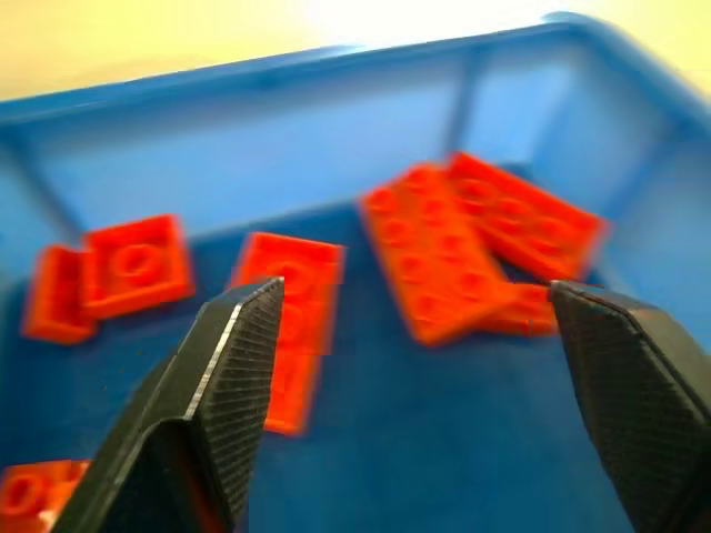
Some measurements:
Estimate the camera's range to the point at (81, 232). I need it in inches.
6.0in
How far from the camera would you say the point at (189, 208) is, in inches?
6.2in
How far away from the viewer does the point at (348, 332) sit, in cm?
14.4cm
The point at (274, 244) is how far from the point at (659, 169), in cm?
12.7cm
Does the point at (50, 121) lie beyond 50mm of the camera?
yes
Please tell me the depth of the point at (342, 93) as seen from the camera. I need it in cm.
14.6cm
